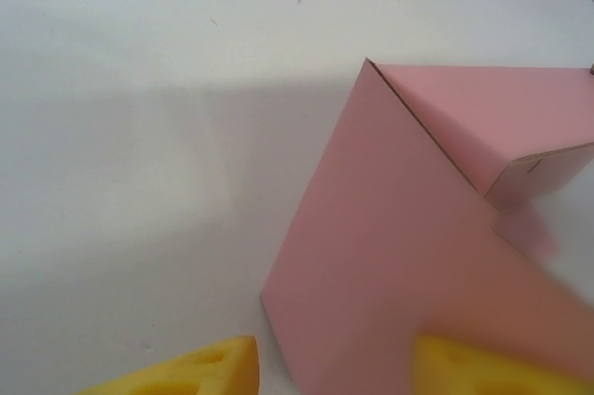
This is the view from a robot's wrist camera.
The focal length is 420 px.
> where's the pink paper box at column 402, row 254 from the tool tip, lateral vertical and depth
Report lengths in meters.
0.013m right, 0.022m up, 0.007m forward.
